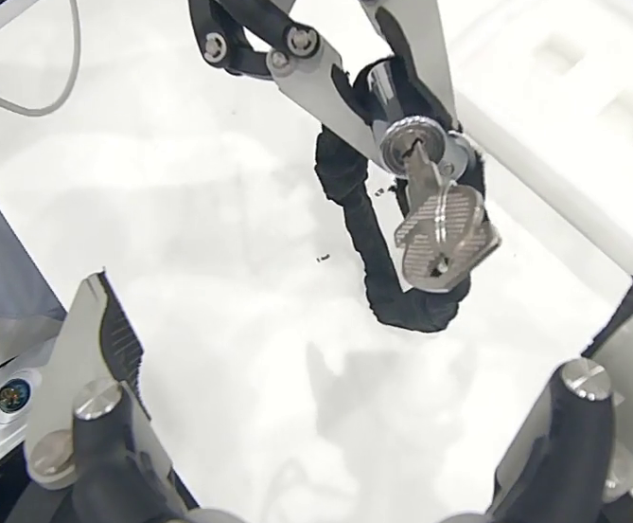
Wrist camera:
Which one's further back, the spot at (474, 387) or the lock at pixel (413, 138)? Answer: The spot at (474, 387)
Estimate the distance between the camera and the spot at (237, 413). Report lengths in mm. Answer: Approx. 393 millimetres
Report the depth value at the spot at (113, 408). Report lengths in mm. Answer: Approx. 85 millimetres
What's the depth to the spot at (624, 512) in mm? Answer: Approx. 75 millimetres
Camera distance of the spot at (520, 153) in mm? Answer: Approx. 380 millimetres
